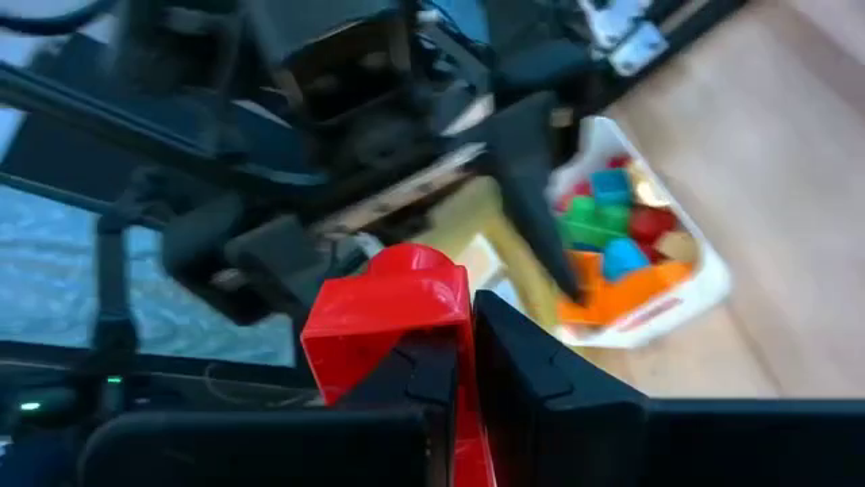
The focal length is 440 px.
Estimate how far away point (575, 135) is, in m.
0.206
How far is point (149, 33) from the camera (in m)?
0.176
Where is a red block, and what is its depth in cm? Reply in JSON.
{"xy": [653, 222], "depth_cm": 38.2}
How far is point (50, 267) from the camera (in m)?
2.007
